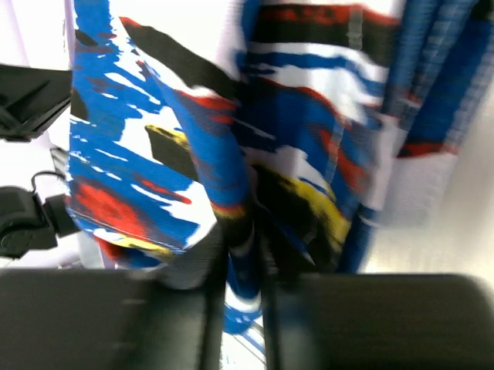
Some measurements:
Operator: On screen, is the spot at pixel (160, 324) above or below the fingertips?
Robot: below
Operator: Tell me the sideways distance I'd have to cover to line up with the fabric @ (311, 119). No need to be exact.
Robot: right by 0.03 metres
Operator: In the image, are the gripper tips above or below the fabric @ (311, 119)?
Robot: below
